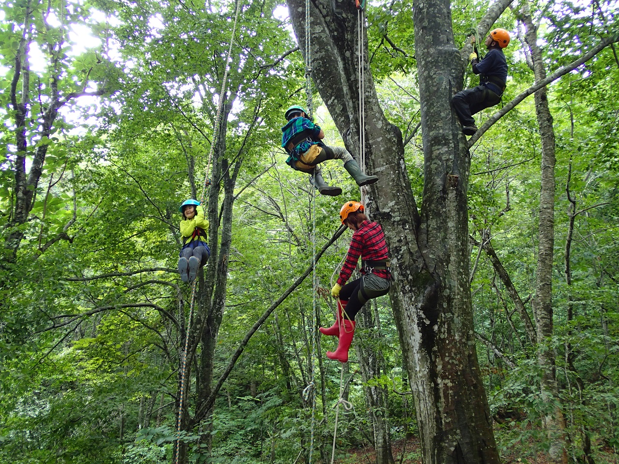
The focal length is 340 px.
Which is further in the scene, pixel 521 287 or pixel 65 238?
pixel 521 287

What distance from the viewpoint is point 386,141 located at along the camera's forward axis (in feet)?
10.2

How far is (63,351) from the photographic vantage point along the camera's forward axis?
10438 millimetres

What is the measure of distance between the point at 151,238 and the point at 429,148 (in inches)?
309

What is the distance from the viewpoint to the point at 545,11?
4773 mm

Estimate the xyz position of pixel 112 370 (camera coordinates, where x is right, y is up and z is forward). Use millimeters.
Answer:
(-5489, -3873, 9547)

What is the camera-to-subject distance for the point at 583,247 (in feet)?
30.1

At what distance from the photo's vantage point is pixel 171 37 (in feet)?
20.5

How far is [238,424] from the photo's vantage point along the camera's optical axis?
27.8ft

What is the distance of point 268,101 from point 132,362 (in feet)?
23.1

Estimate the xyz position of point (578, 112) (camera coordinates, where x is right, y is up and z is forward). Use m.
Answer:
(6.75, 2.99, 8.59)

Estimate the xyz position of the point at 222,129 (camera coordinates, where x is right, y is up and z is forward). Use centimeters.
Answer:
(-174, 203, 681)

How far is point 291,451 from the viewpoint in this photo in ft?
23.3

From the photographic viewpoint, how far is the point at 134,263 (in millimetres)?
8250

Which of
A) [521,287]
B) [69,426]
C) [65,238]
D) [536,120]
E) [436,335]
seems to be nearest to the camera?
[436,335]

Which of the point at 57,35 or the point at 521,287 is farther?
the point at 521,287

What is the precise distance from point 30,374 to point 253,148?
544cm

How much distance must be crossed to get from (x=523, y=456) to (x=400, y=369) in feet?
29.6

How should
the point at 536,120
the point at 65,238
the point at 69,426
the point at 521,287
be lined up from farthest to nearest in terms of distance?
the point at 521,287, the point at 536,120, the point at 65,238, the point at 69,426

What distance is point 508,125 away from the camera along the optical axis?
784 centimetres

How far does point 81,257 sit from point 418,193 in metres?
6.21

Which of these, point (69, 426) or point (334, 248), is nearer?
point (69, 426)

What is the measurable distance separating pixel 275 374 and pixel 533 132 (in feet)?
33.0
